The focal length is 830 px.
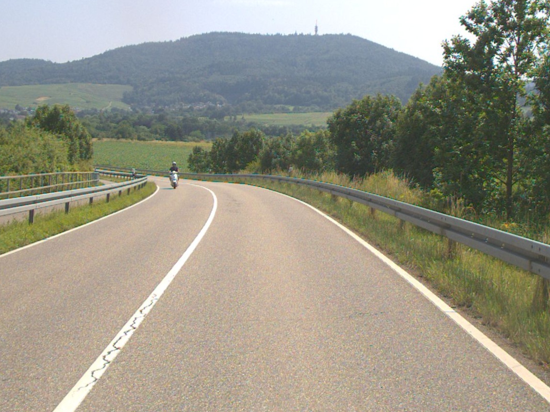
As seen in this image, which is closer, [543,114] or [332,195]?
[543,114]

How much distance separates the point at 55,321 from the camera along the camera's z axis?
7.85 m

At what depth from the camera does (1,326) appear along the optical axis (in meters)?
7.65

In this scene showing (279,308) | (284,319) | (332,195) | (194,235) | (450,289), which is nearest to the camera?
(284,319)

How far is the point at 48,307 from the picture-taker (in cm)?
873

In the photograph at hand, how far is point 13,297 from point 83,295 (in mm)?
755

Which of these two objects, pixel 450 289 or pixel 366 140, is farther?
pixel 366 140

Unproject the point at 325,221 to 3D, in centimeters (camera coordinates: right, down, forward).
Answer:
(126, 36, 2096)

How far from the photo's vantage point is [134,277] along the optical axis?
11.0 m

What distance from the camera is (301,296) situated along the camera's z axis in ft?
30.7

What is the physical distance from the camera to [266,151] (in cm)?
7912

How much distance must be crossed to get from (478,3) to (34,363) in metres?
17.1

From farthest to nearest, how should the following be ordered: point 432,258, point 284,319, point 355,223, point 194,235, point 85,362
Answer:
point 355,223 → point 194,235 → point 432,258 → point 284,319 → point 85,362

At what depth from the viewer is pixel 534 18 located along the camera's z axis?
1909 centimetres

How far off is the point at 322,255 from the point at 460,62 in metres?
8.74

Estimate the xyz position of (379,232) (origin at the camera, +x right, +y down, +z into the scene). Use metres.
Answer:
(1.99, 0.47, 15.83)

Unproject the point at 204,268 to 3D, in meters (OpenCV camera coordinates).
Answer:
(-0.99, 0.84, 11.82)

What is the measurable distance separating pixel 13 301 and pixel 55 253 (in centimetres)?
530

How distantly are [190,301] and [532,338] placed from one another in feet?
12.2

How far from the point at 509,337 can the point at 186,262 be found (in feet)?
21.2

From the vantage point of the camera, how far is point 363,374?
19.5 ft

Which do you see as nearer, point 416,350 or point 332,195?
point 416,350

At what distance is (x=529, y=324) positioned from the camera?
7.15 m
